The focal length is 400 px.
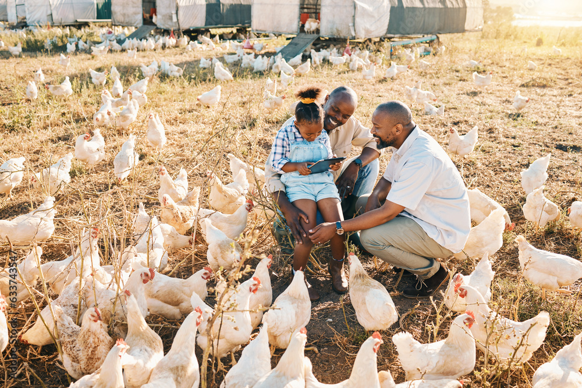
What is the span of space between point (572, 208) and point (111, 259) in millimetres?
3884

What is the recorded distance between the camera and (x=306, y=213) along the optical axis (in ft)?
9.58

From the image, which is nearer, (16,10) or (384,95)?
(384,95)

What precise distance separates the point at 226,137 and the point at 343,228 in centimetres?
227

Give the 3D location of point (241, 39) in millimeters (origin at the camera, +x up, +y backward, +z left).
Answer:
(7306, -18719, 2330)

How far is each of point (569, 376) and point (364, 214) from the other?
1410mm

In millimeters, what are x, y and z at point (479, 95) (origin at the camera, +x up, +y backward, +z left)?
(2209, -8820, -4216)

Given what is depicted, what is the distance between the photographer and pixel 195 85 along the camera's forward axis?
8.86 metres

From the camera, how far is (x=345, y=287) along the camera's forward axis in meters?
3.00

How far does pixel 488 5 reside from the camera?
27.7 m

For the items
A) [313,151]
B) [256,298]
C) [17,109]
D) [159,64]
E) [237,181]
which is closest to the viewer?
[256,298]

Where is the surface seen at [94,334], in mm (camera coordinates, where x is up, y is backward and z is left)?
(-767, -2160, 1074)

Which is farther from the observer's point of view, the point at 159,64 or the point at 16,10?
the point at 16,10

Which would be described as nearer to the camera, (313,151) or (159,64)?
(313,151)

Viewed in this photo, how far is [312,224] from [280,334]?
84 cm

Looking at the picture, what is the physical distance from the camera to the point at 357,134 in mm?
3717

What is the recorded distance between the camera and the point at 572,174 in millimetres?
4926

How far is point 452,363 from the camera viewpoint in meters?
2.18

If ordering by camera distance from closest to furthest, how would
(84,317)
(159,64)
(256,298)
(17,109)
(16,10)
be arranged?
(84,317)
(256,298)
(17,109)
(159,64)
(16,10)

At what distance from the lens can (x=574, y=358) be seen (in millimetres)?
2121

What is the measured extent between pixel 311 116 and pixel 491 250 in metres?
1.74

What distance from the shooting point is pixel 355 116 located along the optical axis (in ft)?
22.6

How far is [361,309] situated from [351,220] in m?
0.60
